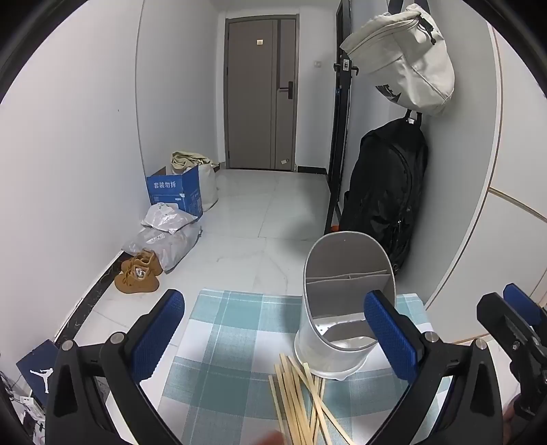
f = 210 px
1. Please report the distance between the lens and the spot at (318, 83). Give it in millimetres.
Approx. 1814 mm.
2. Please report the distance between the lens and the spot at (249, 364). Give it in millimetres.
Approx. 246 mm.
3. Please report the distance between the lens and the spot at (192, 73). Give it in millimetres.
Approx. 1368 mm.
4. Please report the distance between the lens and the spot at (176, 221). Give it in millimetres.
Approx. 1100 mm.
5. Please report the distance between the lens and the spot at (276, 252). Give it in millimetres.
Approx. 1118 mm.
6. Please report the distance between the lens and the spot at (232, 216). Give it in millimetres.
Approx. 1457 mm.
